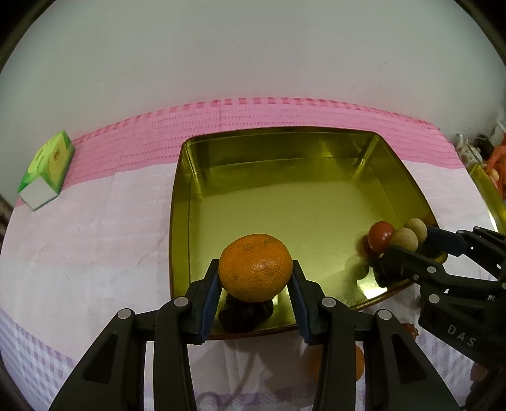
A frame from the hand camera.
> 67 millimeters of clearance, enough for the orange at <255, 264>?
yes
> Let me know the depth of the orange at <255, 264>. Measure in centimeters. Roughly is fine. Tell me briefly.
Along the camera's viewing axis, the orange at <255, 264> is 9 centimeters out.
